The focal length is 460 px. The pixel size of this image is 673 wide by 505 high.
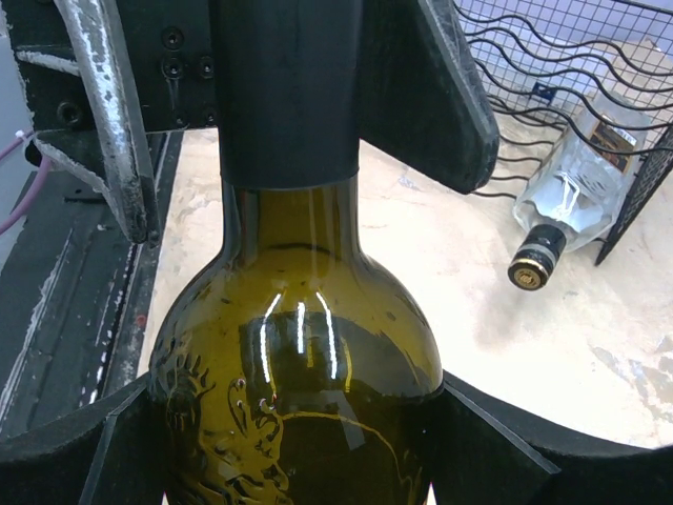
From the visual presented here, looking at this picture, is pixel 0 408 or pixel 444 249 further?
pixel 444 249

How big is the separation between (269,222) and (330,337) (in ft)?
0.083

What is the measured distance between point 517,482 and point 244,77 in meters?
0.082

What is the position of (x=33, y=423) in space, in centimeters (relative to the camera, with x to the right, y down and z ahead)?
(-21.4, 12.1, 30.4)

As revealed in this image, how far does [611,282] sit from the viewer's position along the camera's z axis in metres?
0.429

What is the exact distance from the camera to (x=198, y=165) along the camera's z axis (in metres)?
0.499

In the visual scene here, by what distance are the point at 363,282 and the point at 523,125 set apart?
553 mm

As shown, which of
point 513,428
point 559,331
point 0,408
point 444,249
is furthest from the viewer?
point 444,249

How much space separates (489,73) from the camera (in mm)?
585

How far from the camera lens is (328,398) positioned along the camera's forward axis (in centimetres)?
8.6

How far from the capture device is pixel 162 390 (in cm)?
9.3

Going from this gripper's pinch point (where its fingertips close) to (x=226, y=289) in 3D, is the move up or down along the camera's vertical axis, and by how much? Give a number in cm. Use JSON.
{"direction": "up", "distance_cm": 3.0}

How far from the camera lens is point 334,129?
8.4cm

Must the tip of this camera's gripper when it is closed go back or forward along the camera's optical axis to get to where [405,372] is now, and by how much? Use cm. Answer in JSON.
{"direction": "back", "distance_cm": 5.1}

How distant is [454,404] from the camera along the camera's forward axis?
104mm

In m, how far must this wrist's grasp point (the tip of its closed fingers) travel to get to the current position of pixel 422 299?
0.271

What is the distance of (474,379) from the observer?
0.357m

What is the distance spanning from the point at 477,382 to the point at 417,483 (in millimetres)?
270

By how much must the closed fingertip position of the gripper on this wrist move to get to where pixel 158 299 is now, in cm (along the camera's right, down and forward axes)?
(-14.2, 0.3, 23.8)

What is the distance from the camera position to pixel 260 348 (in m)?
0.087

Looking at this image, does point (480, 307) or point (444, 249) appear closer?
point (480, 307)

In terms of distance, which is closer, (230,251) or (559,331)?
(230,251)

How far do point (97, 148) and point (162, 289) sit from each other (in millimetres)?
303

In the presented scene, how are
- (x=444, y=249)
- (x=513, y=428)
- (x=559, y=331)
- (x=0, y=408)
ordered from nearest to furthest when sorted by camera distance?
(x=513, y=428), (x=0, y=408), (x=559, y=331), (x=444, y=249)

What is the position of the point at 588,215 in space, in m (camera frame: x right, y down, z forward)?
(0.205, -0.030, 0.385)

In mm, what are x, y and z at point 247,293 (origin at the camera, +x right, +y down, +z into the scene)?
(-18, 8, 91)

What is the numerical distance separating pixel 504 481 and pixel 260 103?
0.078 m
